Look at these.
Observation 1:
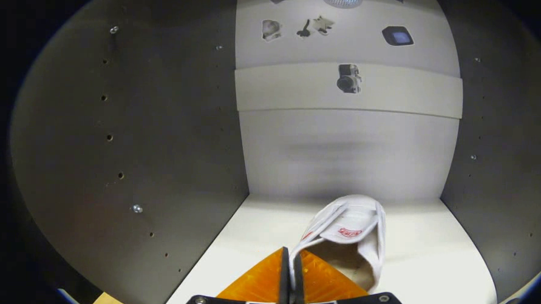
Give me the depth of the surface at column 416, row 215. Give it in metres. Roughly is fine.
I'd say 0.22 meters.
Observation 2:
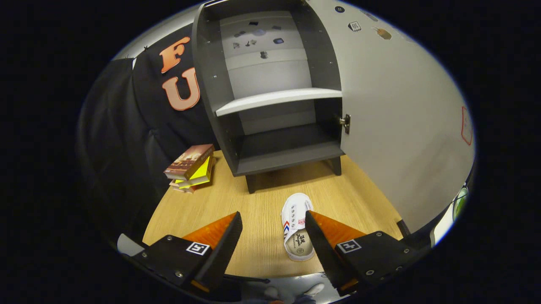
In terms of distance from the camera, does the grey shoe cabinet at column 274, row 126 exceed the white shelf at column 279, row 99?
yes
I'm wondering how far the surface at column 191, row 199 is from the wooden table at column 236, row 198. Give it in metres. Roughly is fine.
~0.22 meters
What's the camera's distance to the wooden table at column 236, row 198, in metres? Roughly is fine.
Around 0.48 meters.
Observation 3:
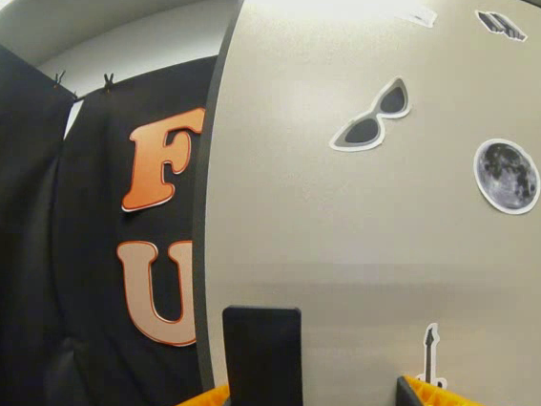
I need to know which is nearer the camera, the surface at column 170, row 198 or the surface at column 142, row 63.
The surface at column 170, row 198, by the look of it.
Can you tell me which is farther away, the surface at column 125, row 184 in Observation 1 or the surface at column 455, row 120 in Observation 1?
The surface at column 455, row 120 in Observation 1 is deeper.
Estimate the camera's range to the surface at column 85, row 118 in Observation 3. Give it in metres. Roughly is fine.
Roughly 0.98 meters.
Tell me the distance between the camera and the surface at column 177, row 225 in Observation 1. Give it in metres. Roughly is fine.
0.17 meters from the camera.
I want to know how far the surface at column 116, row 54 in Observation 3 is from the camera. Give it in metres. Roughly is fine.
1.14 meters, roughly.
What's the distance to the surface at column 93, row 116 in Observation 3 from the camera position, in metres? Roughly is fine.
Somewhere near 0.99 meters.
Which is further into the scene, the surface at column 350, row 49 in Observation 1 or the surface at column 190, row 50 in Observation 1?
That would be the surface at column 350, row 49 in Observation 1.
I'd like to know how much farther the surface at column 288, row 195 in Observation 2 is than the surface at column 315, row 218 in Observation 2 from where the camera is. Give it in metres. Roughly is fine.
Looks like 0.33 meters.
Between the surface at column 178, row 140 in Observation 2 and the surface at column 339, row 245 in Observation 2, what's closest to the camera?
The nearer one is the surface at column 339, row 245 in Observation 2.
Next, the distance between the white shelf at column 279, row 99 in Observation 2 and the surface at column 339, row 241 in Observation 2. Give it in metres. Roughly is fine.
My estimate is 0.34 meters.
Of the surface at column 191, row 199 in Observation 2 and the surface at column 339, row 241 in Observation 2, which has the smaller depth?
Going with the surface at column 339, row 241 in Observation 2.
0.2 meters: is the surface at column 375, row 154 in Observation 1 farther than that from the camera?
yes
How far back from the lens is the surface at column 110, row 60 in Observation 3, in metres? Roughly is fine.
Its depth is about 1.13 meters.
